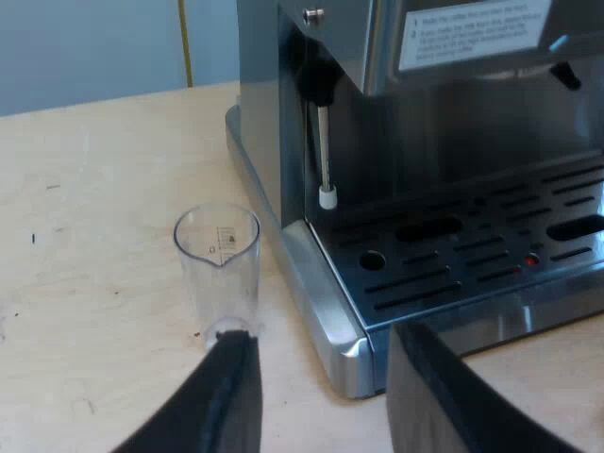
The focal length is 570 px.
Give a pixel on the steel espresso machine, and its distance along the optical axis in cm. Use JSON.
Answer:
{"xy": [453, 142], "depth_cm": 44.4}

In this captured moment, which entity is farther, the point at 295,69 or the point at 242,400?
the point at 295,69

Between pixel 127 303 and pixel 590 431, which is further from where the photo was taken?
pixel 127 303

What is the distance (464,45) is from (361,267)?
0.639 ft

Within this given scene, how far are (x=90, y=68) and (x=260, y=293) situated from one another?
0.88 metres

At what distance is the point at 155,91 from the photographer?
4.017 ft

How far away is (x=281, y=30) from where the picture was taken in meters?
0.34

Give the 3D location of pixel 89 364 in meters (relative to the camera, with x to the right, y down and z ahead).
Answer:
(-0.157, 0.089, 0.411)

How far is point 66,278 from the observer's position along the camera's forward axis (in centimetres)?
46.7

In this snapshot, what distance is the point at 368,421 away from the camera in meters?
0.39

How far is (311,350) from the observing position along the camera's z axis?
0.42 meters

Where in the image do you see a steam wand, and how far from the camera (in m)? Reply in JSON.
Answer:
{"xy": [326, 151], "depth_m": 0.383}

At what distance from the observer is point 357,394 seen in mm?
379

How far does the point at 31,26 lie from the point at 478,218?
0.96m

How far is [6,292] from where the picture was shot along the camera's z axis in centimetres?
45.6

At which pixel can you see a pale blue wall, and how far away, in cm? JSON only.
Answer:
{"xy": [95, 42], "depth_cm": 111.4}

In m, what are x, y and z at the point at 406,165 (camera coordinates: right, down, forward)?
(0.074, -0.058, 0.443)

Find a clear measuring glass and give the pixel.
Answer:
(219, 274)

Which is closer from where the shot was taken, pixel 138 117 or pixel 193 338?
pixel 193 338

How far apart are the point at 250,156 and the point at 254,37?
0.12 m

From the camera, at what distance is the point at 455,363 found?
0.314 feet
